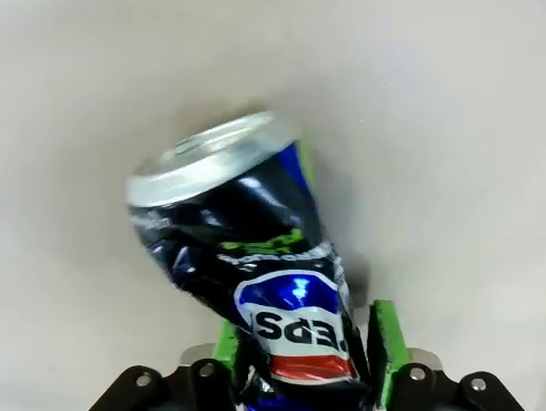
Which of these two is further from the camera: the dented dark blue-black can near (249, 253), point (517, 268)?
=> Point (517, 268)
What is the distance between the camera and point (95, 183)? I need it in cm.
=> 13.2 cm
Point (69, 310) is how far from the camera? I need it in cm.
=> 14.5 cm
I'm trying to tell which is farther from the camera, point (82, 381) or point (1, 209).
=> Point (82, 381)
